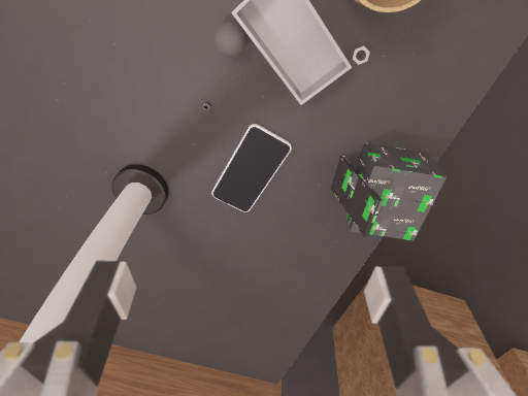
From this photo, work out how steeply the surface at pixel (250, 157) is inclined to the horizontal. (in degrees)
0
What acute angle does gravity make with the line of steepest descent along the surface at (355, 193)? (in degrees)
17
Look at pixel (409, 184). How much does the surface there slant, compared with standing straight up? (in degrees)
90
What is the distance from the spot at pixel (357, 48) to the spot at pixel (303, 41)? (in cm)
6.8
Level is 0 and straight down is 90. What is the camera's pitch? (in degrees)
56
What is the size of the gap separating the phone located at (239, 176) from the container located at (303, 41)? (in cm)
6.6
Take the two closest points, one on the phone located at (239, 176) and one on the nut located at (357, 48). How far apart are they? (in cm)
14.2
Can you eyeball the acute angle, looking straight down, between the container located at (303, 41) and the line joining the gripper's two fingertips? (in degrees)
49
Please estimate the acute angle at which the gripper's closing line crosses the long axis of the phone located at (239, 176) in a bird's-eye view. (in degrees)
63
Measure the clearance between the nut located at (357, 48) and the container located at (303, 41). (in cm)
0.6
